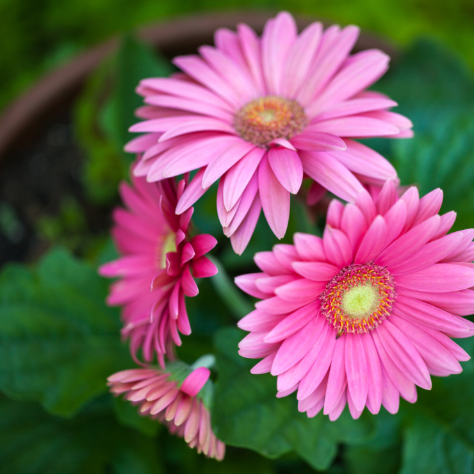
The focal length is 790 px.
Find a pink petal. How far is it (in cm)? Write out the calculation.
Position in the image: (186, 91)
Edge pixels: (143, 79), (234, 109)
Apparent size = sqrt((234 - 143)^2 + (109 - 79)^2) = 96 px
Actual size ≈ 3.0 cm
Distance from the camera = focal length * actual size / apparent size = 790 * 3.0 / 96 = 24.7 cm
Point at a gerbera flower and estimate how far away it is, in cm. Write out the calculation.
Position in the image: (269, 121)
Edge pixels: (126, 148), (390, 99)
Apparent size = sqrt((390 - 126)^2 + (148 - 99)^2) = 269 px
Actual size ≈ 8.3 cm
Distance from the camera = focal length * actual size / apparent size = 790 * 8.3 / 269 = 24.4 cm
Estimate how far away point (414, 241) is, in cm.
22.0
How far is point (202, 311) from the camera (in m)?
0.345
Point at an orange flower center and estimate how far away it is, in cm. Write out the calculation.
Position in the image: (358, 298)
Edge pixels: (326, 319), (391, 276)
Apparent size = sqrt((391 - 326)^2 + (319 - 276)^2) = 78 px
Actual size ≈ 2.3 cm
Distance from the camera = focal length * actual size / apparent size = 790 * 2.3 / 78 = 23.3 cm
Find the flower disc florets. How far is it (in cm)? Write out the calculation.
Position in the image: (269, 120)
Edge pixels: (234, 125), (305, 114)
Apparent size = sqrt((305 - 234)^2 + (125 - 114)^2) = 72 px
Actual size ≈ 2.3 cm
Distance from the camera = focal length * actual size / apparent size = 790 * 2.3 / 72 = 25.2 cm
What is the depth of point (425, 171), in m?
0.333
